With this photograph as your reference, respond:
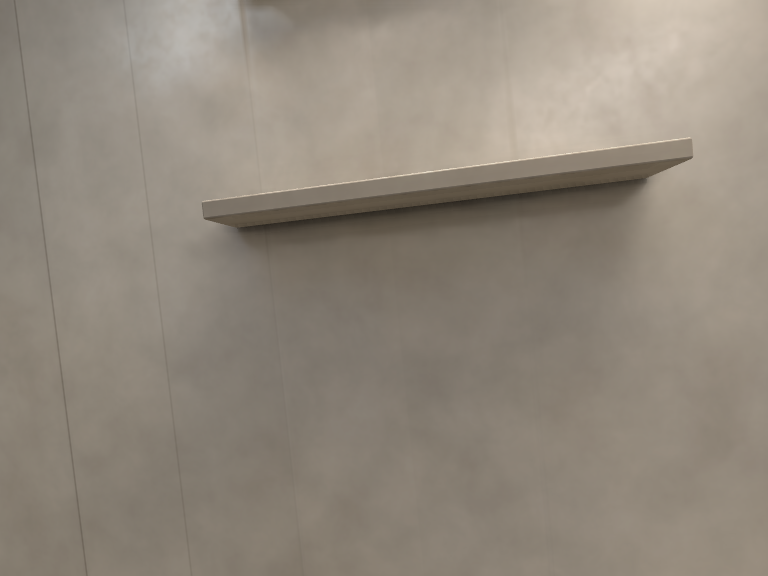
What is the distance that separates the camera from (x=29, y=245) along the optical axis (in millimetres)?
929

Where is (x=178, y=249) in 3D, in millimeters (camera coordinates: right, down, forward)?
(-517, -97, 889)

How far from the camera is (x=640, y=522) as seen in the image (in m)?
0.803

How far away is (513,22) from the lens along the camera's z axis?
0.791 metres

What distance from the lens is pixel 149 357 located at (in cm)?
90.7

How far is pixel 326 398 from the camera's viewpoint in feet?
2.838

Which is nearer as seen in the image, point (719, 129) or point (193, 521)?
point (719, 129)

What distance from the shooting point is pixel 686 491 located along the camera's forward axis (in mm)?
791

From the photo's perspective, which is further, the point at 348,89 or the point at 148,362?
the point at 148,362

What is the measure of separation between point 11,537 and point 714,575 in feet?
5.805

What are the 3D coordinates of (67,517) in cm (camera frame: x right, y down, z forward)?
(-84.9, 61.6, 94.7)

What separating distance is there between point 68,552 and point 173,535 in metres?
0.311

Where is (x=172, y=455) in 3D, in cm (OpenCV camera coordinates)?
(-54.5, 43.2, 91.1)

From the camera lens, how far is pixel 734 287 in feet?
2.513

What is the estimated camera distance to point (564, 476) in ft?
2.676

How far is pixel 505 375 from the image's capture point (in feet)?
2.692

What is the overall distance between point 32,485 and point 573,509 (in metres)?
1.395

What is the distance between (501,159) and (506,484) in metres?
0.755

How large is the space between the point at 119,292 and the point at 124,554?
0.694 meters

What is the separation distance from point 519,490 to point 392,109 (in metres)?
0.939
